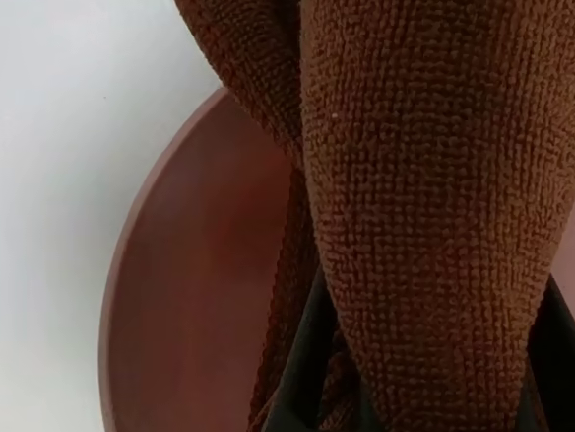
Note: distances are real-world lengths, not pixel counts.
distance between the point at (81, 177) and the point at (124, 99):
3.5cm
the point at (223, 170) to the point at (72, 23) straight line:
14.2cm
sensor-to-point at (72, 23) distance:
27.8cm
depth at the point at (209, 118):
16.4cm
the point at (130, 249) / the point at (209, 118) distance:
3.8cm
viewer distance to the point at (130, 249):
16.3cm
